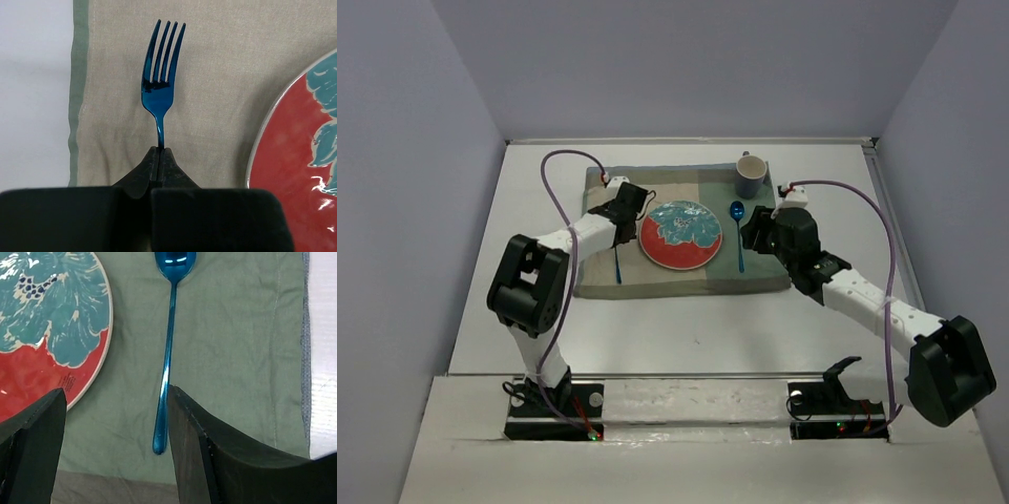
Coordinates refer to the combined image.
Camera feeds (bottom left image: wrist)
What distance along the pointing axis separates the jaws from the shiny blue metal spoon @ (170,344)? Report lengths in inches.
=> roughly 4.2 inches
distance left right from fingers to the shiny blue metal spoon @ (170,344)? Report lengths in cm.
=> right: 4.4 centimetres
